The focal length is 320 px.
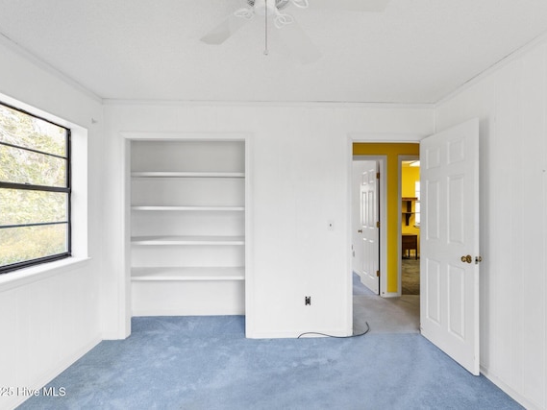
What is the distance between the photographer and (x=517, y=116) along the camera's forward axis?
2181 mm

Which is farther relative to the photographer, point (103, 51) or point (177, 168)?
point (177, 168)

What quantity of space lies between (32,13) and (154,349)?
2694 mm

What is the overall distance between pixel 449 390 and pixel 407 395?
33cm

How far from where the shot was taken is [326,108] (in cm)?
329

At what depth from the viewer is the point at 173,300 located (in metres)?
3.94

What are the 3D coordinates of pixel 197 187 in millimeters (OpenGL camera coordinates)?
(-909, 208, -3924)

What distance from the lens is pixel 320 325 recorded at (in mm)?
3301

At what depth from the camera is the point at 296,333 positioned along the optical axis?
3.29 metres

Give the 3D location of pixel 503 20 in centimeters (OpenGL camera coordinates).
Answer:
(133, 106, -181)

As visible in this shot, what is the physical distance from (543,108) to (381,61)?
1.08 metres

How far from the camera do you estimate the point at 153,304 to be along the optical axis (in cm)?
393

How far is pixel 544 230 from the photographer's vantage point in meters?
1.96

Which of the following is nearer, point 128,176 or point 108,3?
point 108,3

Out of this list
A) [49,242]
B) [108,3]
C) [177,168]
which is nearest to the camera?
[108,3]

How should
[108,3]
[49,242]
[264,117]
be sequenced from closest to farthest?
[108,3]
[49,242]
[264,117]

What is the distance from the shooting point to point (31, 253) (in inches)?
101

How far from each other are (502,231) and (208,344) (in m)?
2.72

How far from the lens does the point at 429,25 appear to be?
1856 millimetres

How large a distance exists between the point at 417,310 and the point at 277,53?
3.52 meters

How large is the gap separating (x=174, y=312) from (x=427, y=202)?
3119 millimetres

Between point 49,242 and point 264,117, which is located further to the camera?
point 264,117

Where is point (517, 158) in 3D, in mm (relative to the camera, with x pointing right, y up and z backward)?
(1706, 322, -2181)
